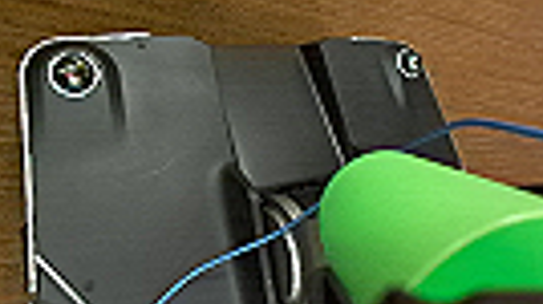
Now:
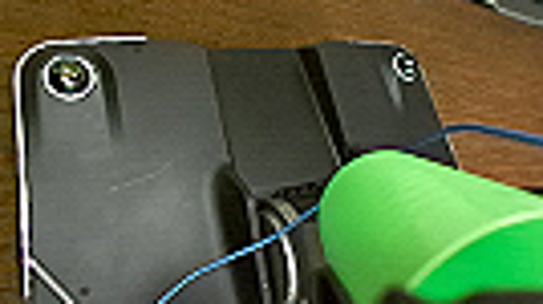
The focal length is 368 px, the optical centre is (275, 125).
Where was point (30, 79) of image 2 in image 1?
[35, 74]
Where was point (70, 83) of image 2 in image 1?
[74, 79]
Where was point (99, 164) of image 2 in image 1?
[103, 160]
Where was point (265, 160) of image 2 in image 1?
[269, 156]
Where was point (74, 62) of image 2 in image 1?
[78, 58]
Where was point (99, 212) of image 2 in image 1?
[103, 209]
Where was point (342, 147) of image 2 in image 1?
[346, 147]
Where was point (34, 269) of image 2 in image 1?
[40, 265]
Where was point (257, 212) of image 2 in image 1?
[261, 209]
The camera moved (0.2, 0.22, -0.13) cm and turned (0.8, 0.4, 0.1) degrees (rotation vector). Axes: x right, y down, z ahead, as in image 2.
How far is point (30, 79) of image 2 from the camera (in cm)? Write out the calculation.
Match in image 1: (35, 74)
Lens distortion: small
Without the rotation = (35, 74) rotated by (-0.8, -0.4, -0.1) degrees = (32, 79)
Shift in x = 32 - 30 = 2 px, too small to triangulate
Depth by eye: about 40.3 cm
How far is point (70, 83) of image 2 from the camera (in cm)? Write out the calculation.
Match in image 1: (74, 79)
Lens distortion: small
Without the rotation = (74, 79) rotated by (-0.8, -0.4, -0.1) degrees = (71, 84)
Shift in x = 71 - 70 = 1 px, too small to triangulate
Depth by eye: about 41.6 cm
